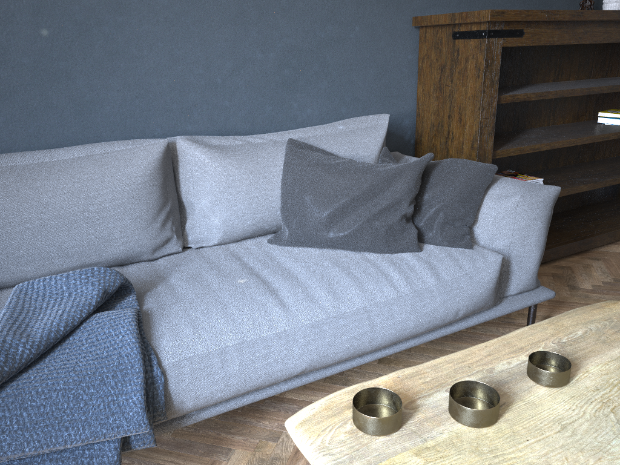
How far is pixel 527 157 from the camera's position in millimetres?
2932

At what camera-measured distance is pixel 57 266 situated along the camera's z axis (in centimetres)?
158

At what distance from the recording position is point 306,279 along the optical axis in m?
1.59

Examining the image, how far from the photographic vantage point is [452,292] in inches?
64.3

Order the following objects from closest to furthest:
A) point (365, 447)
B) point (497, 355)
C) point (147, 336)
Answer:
point (365, 447) → point (497, 355) → point (147, 336)

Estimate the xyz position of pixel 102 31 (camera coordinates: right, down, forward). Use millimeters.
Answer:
(-702, -707, 1812)

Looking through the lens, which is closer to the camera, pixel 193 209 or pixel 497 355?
pixel 497 355

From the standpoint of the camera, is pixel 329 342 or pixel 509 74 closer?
pixel 329 342

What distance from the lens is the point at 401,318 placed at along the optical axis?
1537 mm

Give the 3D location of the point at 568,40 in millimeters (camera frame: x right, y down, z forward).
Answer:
(1104, -854, 2290)

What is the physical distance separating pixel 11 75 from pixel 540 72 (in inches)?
96.0

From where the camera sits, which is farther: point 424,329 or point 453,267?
point 453,267

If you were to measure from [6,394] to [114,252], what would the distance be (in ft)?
2.01

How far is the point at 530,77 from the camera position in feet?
9.09

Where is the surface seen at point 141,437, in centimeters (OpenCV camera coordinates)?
(-37, 43, 119)

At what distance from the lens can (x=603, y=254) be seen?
279cm

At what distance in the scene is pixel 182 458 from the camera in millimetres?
1483

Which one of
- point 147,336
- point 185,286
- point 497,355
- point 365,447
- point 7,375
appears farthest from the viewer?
point 185,286

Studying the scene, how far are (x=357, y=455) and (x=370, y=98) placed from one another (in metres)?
1.93

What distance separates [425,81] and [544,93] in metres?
0.52

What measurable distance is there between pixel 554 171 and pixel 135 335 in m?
2.55

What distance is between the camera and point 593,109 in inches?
121

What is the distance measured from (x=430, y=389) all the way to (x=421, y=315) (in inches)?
28.9
